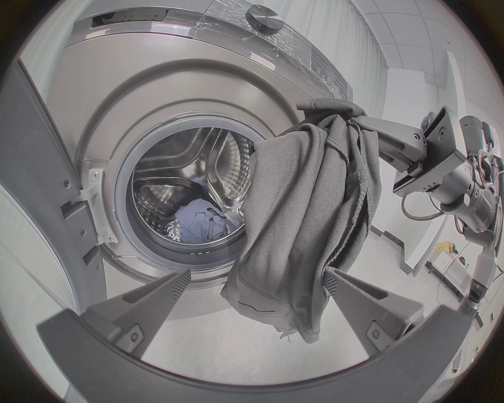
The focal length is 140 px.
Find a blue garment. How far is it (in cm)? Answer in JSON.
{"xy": [199, 223], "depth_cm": 39.0}
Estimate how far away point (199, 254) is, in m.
0.326
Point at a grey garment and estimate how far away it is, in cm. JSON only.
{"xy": [304, 210], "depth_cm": 10.4}
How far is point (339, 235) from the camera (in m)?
0.090
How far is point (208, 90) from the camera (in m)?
0.150
